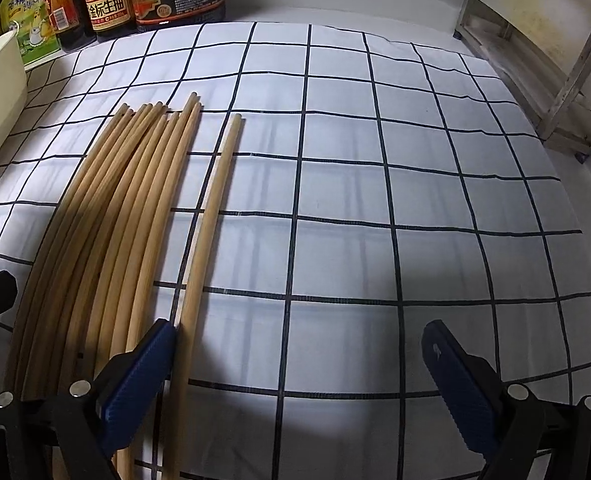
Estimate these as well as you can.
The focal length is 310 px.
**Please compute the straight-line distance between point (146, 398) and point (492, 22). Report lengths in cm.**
48.9 cm

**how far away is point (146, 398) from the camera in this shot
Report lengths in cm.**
8.0 cm

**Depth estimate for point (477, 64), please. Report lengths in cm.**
21.3 cm

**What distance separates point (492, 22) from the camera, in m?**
0.266 m

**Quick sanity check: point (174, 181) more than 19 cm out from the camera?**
no

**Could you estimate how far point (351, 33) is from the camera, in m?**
0.219 m

